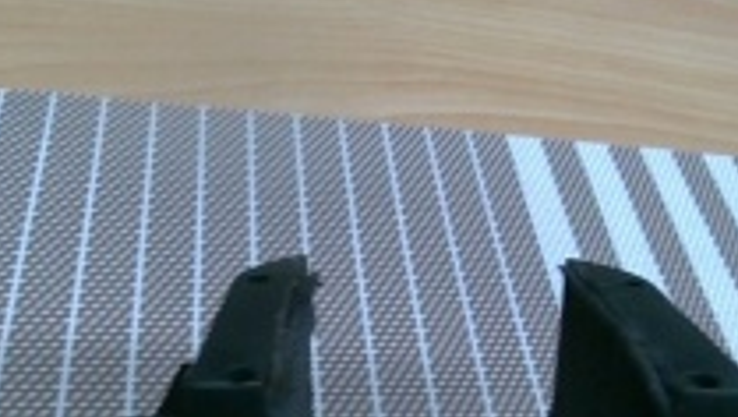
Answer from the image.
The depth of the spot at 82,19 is 22.7 centimeters.
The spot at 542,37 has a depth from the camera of 27.6 centimeters.
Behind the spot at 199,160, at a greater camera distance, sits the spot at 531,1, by 9.2 centimeters.
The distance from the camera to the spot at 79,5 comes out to 23.2 centimeters.
